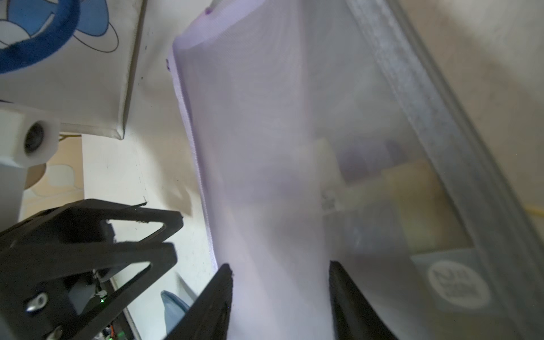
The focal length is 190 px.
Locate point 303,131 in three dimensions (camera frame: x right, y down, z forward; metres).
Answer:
(0.015, -0.019, 0.106)

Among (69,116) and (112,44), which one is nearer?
(112,44)

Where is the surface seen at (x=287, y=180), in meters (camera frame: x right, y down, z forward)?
(0.007, 0.008, 0.118)

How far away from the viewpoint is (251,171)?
13.0 cm

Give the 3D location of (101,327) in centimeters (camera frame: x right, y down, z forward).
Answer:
(-12.1, 10.4, 13.2)

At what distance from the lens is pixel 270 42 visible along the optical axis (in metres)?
0.11

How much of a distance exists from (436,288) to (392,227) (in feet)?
0.09

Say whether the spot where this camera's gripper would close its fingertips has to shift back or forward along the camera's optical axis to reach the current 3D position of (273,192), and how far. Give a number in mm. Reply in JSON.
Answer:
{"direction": "forward", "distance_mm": 30}

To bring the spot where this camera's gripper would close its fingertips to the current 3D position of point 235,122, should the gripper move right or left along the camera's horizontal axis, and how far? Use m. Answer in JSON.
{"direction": "left", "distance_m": 0.028}

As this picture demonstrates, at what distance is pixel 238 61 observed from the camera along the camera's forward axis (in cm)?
12.1

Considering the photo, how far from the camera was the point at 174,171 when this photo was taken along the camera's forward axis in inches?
8.07

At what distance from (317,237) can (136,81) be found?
27.4 cm

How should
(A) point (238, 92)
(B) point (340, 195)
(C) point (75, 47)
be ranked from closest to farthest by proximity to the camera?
1. (B) point (340, 195)
2. (A) point (238, 92)
3. (C) point (75, 47)

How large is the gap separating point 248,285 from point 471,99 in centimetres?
16.7

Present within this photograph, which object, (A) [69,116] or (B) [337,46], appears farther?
(A) [69,116]

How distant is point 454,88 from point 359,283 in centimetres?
9.3

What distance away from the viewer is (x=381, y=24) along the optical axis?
8.1 centimetres

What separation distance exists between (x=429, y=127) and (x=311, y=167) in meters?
0.05

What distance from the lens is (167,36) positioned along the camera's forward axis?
18.3cm

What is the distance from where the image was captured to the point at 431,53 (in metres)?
0.07

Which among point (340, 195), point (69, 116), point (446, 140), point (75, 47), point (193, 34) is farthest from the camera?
point (69, 116)

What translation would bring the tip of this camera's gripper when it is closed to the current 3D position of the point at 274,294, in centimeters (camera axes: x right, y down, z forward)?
(-0.2, 3.4, 4.1)

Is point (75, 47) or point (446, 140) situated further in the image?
point (75, 47)

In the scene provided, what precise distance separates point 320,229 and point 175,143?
0.17 meters

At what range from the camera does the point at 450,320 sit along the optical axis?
0.263 feet

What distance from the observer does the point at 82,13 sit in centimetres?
17.9

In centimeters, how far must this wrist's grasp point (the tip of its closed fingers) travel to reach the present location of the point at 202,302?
3.8
